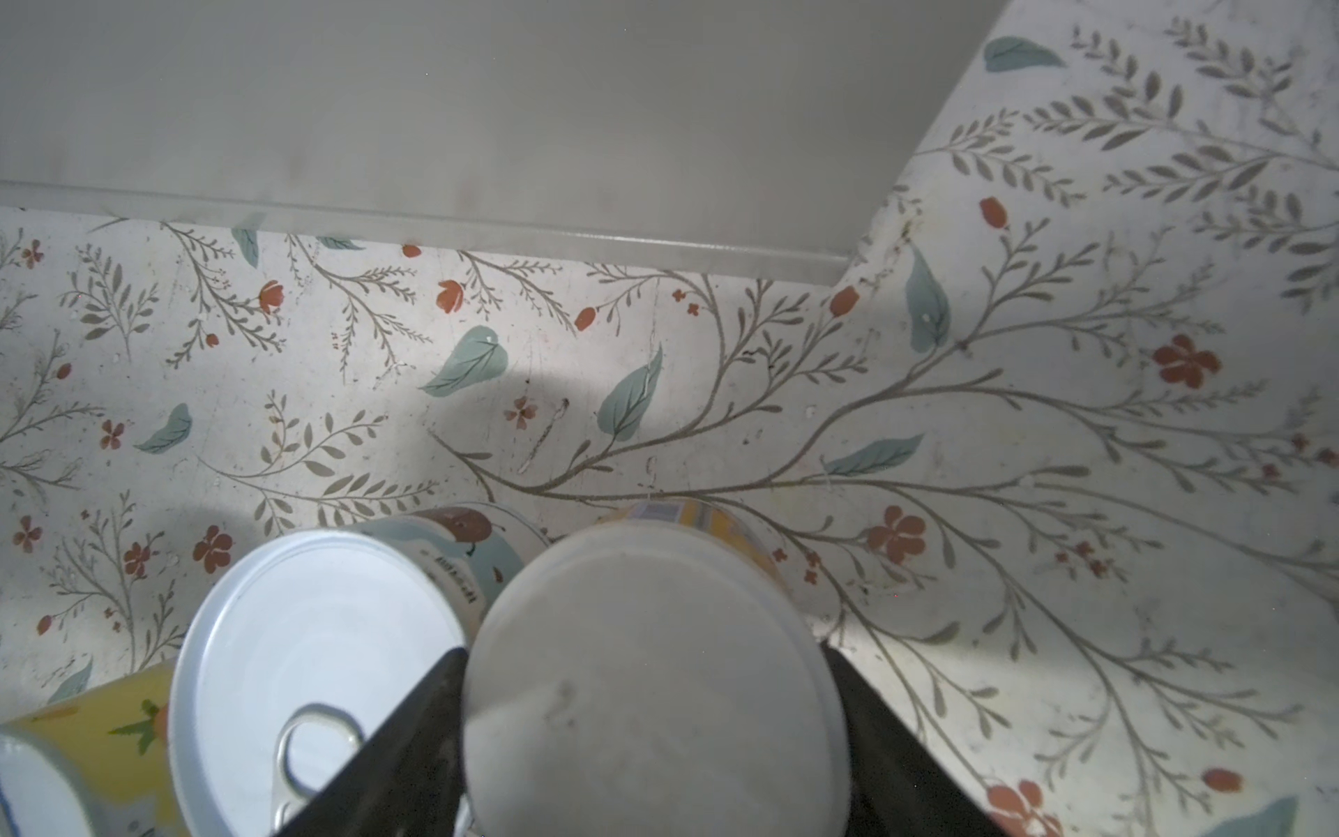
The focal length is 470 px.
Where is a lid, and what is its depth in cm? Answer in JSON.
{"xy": [653, 707], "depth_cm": 7.3}
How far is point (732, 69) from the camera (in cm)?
7.4
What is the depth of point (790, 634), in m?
0.07
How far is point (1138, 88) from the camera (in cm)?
14.0
